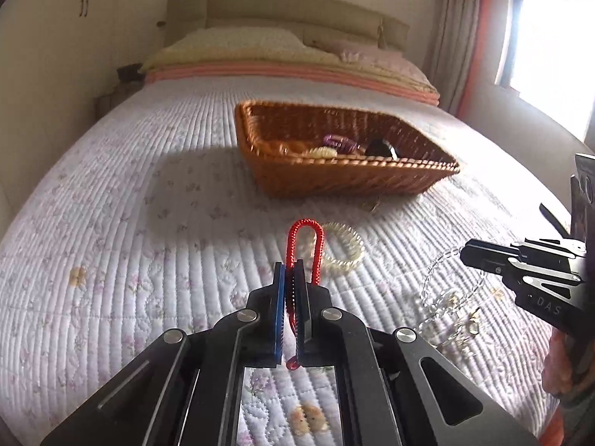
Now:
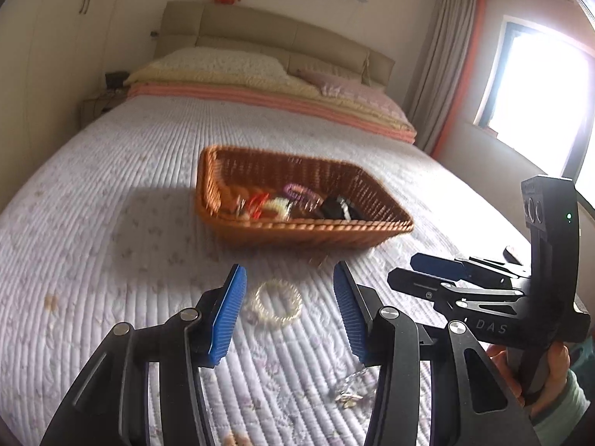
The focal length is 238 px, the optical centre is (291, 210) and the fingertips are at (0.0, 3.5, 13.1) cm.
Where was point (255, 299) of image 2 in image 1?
[312, 244]
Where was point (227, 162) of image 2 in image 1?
[263, 118]
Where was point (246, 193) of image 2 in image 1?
[286, 144]
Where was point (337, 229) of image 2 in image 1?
[390, 165]
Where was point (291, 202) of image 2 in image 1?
[334, 148]
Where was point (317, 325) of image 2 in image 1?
[382, 269]
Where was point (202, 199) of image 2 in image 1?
[246, 142]
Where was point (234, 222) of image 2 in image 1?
[283, 159]
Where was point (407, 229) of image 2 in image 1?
[454, 170]
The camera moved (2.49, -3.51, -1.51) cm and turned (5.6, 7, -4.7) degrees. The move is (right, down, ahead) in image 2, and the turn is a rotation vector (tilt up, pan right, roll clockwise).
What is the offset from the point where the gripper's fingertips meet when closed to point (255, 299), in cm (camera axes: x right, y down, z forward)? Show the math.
Same point in image 1: (312, 244)
Lens distortion: too large to triangulate
Depth ≈ 21.7 cm
Right of the camera ≈ -3.5 cm
Down from the camera ≈ 8.6 cm
From the fingertips = (right, down, depth) - fingertips = (-3.5, 8.6, 21.7) - (0.0, 3.5, 13.1) = (-3.5, 5.1, 8.6) cm
Would the fingertips close on that exact spot? no
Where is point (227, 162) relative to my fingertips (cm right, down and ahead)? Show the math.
Same point in image 1: (263, 118)
Lens distortion: too large to triangulate
Depth ≈ 34.7 cm
Right of the camera ≈ -9.6 cm
Down from the camera ≈ -7.3 cm
From the fingertips = (right, down, depth) - fingertips = (-9.6, -7.3, 34.7) - (0.0, 3.5, 13.1) = (-9.6, -10.8, 21.6) cm
Would the fingertips close on that exact spot? no
